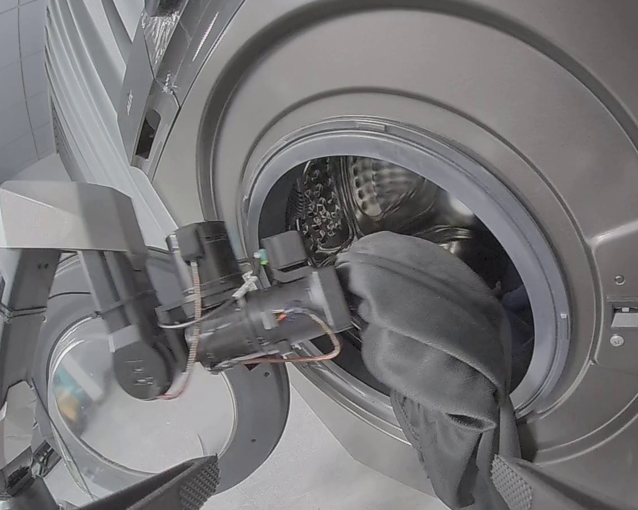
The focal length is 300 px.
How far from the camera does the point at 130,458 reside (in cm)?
37.4

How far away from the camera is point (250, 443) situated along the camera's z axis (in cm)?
40.7

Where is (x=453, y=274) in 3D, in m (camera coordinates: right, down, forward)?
(0.102, 0.013, 0.212)

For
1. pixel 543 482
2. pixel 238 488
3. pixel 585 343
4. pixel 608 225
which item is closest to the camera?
pixel 543 482

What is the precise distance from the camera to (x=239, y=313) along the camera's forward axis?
0.752 feet

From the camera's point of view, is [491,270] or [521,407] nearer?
[521,407]

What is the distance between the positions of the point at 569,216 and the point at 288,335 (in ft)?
0.67

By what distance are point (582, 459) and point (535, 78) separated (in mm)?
307

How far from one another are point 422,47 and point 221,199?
0.885 feet

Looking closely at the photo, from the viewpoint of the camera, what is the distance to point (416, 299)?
7.93 inches

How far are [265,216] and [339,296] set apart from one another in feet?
0.42

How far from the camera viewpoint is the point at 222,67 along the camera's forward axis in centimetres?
20.8

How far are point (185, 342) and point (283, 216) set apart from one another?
0.17 meters

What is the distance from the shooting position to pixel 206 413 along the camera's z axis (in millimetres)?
393

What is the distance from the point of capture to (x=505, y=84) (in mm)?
113

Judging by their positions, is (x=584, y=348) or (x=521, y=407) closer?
(x=584, y=348)

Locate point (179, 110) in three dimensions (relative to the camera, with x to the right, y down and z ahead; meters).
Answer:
(-0.138, -0.146, 0.273)

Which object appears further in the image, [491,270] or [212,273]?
[491,270]

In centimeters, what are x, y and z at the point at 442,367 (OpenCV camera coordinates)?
(8.8, 7.8, 18.7)

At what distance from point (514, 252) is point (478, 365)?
0.09m

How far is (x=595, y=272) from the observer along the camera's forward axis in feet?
0.39

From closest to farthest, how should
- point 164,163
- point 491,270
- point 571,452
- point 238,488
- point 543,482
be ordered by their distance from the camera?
point 543,482
point 571,452
point 164,163
point 491,270
point 238,488

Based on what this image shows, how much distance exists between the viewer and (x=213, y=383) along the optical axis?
0.39 m
